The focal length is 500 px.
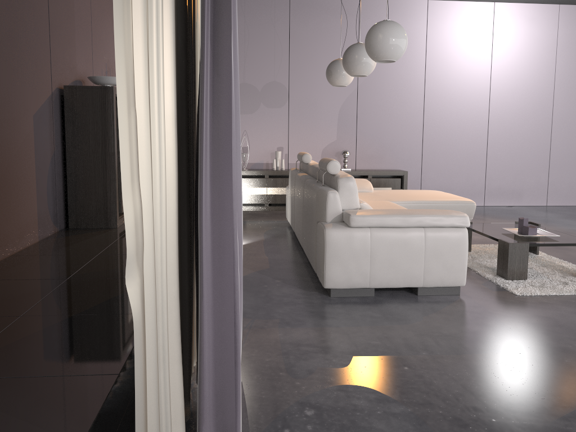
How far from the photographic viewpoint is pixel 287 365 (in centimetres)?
221

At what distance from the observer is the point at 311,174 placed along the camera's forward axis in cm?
455

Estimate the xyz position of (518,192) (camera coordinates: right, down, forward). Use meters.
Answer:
(3.51, 0.02, 7.60)

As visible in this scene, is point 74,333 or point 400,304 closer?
point 74,333

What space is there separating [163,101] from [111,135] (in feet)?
9.02

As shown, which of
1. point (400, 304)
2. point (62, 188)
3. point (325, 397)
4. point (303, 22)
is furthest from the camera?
point (303, 22)

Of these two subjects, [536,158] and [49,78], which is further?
[536,158]

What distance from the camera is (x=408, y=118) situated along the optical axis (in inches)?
289

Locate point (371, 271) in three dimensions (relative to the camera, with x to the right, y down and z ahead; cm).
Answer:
(52, 51, 313)

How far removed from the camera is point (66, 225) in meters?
3.85

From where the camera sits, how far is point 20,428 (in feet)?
3.94

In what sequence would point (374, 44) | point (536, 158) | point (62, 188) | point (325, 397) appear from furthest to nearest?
point (536, 158) > point (62, 188) > point (374, 44) > point (325, 397)

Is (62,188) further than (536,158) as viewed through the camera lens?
No

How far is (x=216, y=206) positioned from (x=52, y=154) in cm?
257

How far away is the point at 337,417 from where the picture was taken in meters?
1.80

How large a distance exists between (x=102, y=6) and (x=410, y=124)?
447 cm

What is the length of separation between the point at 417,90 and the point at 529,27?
6.27 ft

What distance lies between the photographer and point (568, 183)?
302 inches

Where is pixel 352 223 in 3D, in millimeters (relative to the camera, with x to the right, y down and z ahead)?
(403, 200, 3092)

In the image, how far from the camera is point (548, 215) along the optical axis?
6.74 metres

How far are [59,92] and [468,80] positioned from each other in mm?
5762

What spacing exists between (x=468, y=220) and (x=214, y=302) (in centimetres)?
214

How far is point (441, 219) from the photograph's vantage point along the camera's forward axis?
313cm
